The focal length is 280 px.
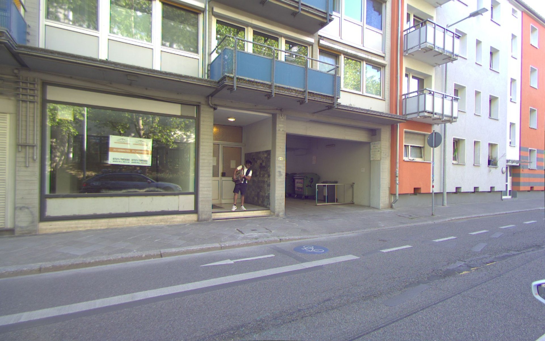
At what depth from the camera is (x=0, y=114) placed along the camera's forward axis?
608 centimetres

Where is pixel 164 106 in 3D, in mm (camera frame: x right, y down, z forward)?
(-3056, -1765, 7739)

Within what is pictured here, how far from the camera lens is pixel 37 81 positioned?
6309 millimetres

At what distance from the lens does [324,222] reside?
28.6 ft

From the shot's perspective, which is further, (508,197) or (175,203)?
(508,197)

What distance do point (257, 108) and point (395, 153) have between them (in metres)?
6.67

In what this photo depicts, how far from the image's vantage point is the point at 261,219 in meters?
8.52

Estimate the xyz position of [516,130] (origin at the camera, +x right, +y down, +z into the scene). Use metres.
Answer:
(16.24, -2.72, 18.76)

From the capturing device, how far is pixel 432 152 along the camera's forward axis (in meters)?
13.8

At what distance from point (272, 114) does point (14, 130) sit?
665cm

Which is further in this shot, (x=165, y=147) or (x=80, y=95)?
(x=165, y=147)

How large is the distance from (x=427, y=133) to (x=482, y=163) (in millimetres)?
8093

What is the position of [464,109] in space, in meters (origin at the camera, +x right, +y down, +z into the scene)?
(10.43, -3.32, 15.33)

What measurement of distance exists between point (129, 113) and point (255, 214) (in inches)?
184

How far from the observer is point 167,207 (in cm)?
782

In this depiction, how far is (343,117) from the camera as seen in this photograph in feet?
36.1

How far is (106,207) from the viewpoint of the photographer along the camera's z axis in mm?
7090

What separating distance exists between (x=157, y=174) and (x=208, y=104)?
340 inches

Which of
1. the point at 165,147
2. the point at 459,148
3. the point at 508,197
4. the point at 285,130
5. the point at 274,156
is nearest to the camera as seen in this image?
the point at 274,156

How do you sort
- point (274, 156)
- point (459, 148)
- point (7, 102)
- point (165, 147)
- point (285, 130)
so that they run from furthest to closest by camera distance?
point (459, 148), point (165, 147), point (285, 130), point (274, 156), point (7, 102)

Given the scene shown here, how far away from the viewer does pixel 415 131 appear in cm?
1358

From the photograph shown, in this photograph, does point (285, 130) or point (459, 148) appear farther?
point (459, 148)

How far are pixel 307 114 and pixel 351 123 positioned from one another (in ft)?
8.08
